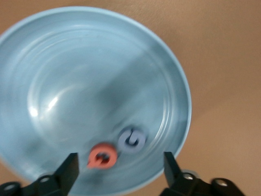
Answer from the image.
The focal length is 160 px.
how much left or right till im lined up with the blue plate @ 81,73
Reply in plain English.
3.9 cm to the left.
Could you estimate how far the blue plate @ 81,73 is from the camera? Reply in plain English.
I'd say 15.6 cm.
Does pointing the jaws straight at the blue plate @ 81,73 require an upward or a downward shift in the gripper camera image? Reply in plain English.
Up in the wrist-cam view.
